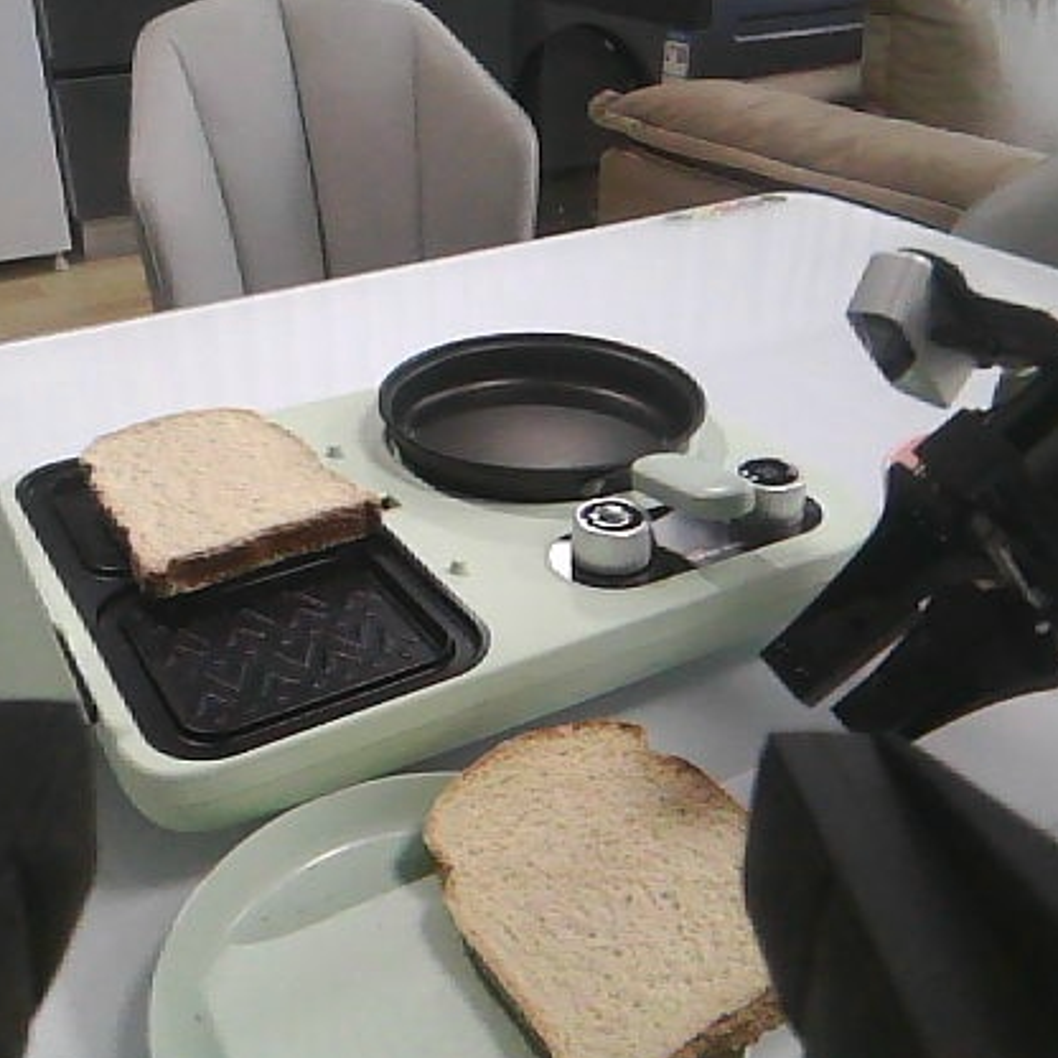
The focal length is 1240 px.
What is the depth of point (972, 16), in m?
1.866
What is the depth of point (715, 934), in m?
0.392
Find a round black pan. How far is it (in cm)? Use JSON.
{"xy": [527, 413], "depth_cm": 66.5}
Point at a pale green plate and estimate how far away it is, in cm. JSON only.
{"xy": [329, 1033], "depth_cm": 39.3}
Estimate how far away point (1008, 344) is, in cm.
41.1
